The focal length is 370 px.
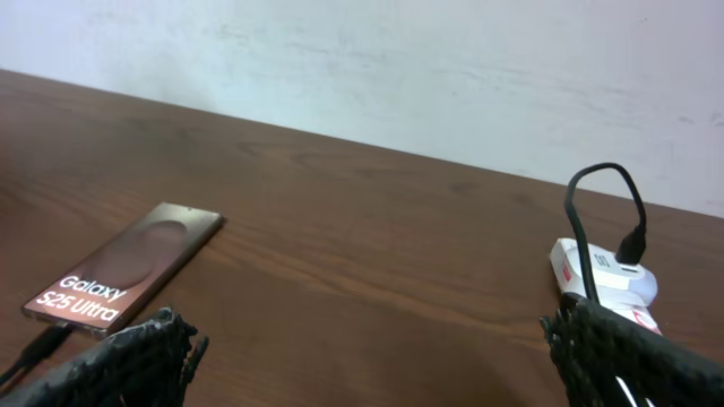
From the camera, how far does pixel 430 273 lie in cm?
35.4

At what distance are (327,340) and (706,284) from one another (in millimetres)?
396

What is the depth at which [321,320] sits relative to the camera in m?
0.295

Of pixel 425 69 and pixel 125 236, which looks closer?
pixel 125 236

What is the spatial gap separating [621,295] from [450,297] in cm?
13.4

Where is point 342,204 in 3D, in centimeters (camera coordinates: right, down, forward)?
(-2.0, 0.3, 44.3)

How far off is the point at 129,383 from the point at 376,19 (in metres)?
0.524

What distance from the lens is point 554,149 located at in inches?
21.54

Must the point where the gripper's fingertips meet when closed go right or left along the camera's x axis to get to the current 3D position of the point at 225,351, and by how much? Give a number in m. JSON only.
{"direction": "left", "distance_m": 0.096}

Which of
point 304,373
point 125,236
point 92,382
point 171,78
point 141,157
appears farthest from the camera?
point 171,78

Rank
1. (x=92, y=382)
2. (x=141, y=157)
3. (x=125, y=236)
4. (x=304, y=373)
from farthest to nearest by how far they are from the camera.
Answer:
(x=141, y=157), (x=125, y=236), (x=304, y=373), (x=92, y=382)

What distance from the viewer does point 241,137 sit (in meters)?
0.576

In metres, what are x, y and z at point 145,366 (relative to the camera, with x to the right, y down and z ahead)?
(-0.046, 0.036, 0.079)

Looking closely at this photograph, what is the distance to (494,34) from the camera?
0.490 metres

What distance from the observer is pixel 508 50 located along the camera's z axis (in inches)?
19.55

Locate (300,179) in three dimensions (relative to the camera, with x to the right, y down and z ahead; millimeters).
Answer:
(-77, -30, 484)

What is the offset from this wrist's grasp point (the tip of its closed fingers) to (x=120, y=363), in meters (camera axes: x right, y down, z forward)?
(-0.047, -0.003, -0.023)

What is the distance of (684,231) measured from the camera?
1.519 ft

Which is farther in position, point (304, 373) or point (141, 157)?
point (141, 157)

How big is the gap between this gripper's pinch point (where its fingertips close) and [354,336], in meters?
0.203

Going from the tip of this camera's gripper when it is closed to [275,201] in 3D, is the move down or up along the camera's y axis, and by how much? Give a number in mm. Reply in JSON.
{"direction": "up", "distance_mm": 35}

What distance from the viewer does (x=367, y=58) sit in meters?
0.535

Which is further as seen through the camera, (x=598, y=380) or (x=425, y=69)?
(x=425, y=69)

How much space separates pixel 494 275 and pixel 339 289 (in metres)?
0.154

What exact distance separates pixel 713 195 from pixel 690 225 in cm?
9.5

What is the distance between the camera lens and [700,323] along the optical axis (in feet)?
1.080

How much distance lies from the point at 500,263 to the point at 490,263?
11 mm
